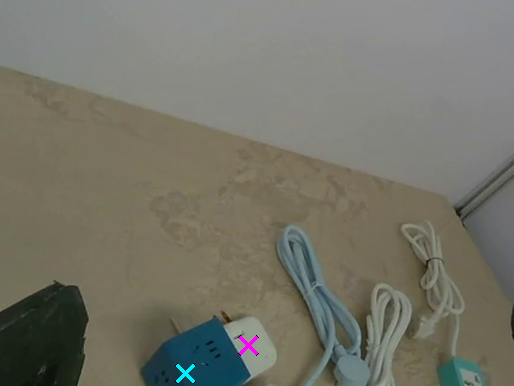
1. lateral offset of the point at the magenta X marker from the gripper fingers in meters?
0.046 metres to the left, more or less.
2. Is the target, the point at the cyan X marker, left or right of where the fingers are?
Pretty sure it's left.
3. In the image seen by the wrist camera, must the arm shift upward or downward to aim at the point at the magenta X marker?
Down from the camera's view.
